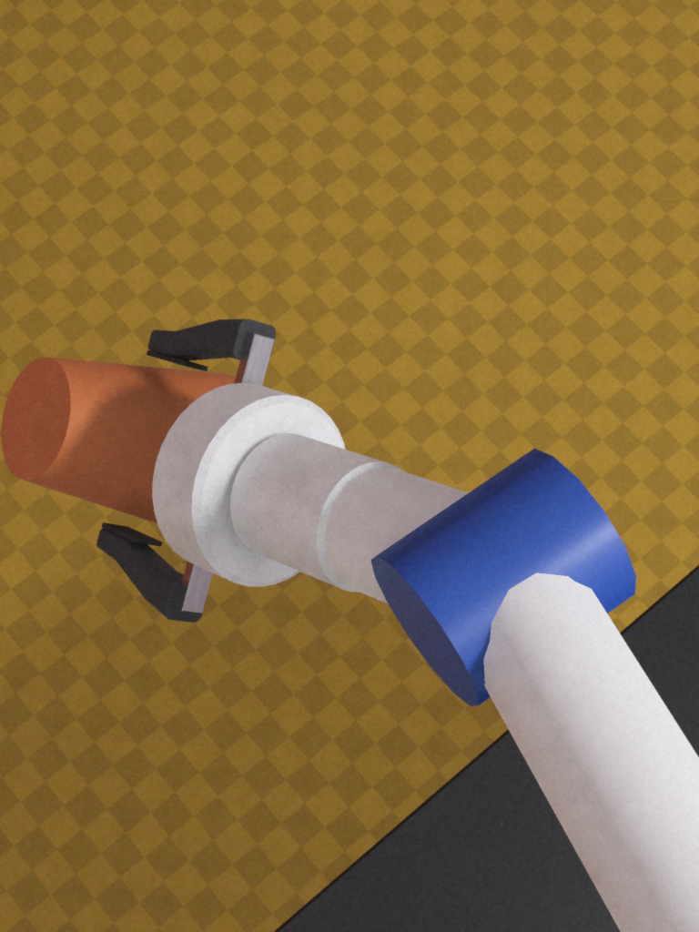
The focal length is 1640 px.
camera distance the point at [6, 475] minus the point at [611, 712]: 1.50 m
lens-to-point at [373, 603] distance: 1.95 m
range delta the point at [476, 69] minus the point at [549, 845]: 1.28 m
distance from the point at [476, 69] to the point at [6, 475]: 0.83 m
depth reading for the point at [61, 519]: 1.99 m
sensor-to-point at [450, 533] distance: 0.56 m
